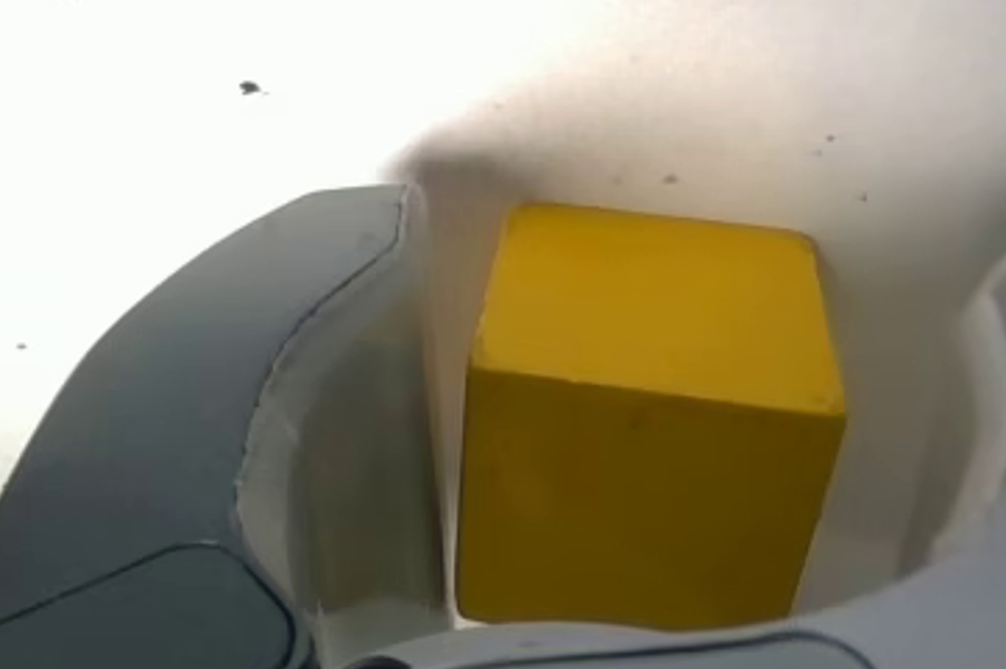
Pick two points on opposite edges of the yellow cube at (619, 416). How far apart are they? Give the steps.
True size ~ 3.9 cm
Opposite edges: (466, 410), (845, 427)
Size in pixels = sqrt((845 - 466)**2 + (427 - 410)**2) = 379 px
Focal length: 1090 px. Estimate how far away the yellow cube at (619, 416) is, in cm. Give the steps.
Depth = focal length * true size / size in pixels = 1090 * 3.9 / 379 = 11.2 cm
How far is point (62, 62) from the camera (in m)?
0.155
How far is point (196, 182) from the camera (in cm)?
16.1
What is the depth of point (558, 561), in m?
0.124
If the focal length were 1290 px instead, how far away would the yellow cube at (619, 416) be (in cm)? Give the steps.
Depth = focal length * true size / size in pixels = 1290 * 3.9 / 379 = 13.3 cm
